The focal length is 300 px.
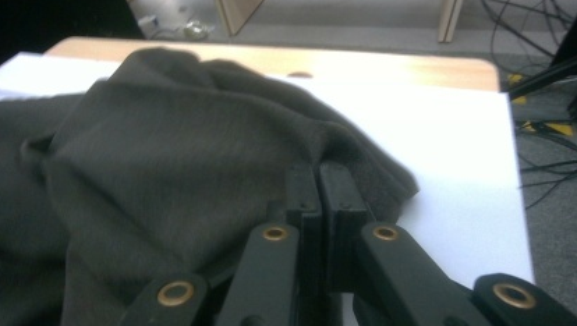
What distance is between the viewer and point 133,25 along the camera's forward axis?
1.42 metres

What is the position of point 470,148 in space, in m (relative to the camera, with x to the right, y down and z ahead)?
(0.179, -0.014, 0.297)

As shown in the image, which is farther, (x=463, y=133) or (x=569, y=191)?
(x=569, y=191)

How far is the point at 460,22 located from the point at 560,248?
1276 mm

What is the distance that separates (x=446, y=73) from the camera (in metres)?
0.40

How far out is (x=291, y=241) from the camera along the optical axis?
0.07 meters

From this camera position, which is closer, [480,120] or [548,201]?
[480,120]

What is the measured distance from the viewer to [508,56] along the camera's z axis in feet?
4.65

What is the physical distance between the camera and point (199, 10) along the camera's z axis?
213.6 centimetres

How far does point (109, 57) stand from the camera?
56.0cm

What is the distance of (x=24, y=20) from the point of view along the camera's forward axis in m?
1.05

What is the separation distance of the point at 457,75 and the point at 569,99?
116.9 cm

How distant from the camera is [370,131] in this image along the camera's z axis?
1.081 feet

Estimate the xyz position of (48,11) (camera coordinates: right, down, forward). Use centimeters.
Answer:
(-88.9, -55.9, 110.7)

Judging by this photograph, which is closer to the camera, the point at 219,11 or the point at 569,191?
the point at 569,191

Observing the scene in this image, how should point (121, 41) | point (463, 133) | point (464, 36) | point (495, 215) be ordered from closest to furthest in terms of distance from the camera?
point (495, 215) < point (463, 133) < point (121, 41) < point (464, 36)

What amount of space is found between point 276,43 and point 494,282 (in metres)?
1.85

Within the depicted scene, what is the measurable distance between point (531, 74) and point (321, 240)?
168.1cm

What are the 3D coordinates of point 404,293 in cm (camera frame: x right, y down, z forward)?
(2.0, 2.3, 5.3)

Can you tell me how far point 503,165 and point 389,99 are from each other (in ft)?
0.44

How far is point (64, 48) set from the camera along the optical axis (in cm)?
62.0

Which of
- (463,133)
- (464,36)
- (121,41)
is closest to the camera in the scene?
(463,133)

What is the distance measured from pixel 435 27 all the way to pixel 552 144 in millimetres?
907
